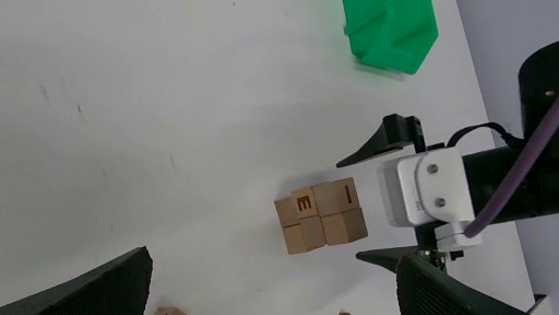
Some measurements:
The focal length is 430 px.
**Scanning the image from right to left, would you reach the cube near (x=344, y=228) after or before the gripper?**
before

**Taking the cube near (x=344, y=228) as zero, is the gripper's sideways error toward the camera's right or left?**
left

